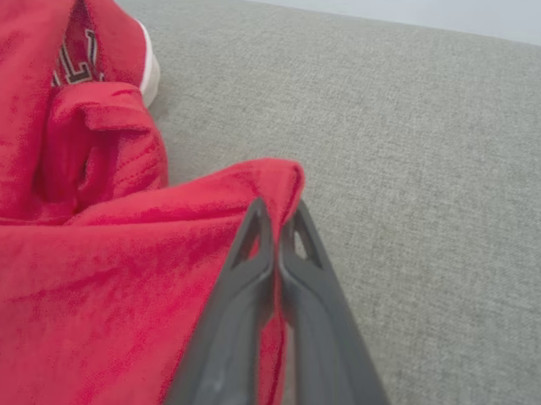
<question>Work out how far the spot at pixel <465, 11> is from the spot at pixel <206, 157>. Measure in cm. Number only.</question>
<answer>40.5</answer>
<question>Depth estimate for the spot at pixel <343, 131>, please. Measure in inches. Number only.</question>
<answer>7.7</answer>
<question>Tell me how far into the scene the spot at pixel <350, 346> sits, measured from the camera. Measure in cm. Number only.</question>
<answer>6.4</answer>
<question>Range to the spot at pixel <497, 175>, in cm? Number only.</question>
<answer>17.5</answer>
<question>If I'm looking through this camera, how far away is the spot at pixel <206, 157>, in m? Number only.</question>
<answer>0.182</answer>
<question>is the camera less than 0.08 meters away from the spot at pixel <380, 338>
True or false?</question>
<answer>false</answer>
